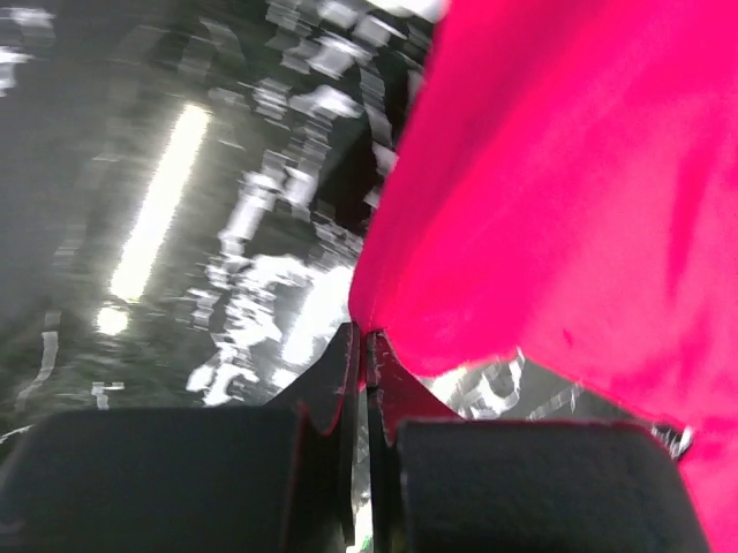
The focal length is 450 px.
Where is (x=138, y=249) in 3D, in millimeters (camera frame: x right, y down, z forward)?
(-102, -14, 196)

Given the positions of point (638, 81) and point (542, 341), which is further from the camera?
point (542, 341)

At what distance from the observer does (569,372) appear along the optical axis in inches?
9.98

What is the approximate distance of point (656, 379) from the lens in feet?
0.86

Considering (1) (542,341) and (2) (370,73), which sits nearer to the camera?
(2) (370,73)

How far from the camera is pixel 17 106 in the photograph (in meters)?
0.17

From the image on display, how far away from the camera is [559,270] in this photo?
21.8 cm

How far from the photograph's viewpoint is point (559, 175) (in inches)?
7.86

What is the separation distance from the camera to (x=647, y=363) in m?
0.26

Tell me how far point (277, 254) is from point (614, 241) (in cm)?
16.5

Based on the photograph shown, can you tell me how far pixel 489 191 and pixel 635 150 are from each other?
0.253ft

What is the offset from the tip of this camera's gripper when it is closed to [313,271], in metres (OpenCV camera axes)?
(-0.025, -0.024, 0.065)

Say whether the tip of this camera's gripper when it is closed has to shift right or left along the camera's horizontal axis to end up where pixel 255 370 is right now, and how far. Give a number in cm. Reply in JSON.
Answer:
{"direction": "left", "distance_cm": 5.6}

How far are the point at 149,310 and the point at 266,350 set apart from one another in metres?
0.06

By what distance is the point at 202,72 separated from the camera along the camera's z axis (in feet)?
0.59

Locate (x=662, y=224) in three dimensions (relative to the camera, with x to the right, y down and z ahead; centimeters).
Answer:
(14.7, -2.9, 22.4)

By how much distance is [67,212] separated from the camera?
18.6cm

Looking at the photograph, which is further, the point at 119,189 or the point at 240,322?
the point at 240,322

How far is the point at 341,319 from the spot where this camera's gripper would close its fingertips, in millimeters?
78

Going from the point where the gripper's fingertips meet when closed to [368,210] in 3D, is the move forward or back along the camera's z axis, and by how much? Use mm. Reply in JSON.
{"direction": "forward", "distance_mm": 61}

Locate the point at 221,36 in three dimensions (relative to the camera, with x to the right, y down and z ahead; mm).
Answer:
(-59, -97, 177)

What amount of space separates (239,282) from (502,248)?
0.398 ft

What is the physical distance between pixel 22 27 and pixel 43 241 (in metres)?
0.08

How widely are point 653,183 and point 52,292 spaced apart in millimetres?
281

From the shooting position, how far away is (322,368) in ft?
0.34
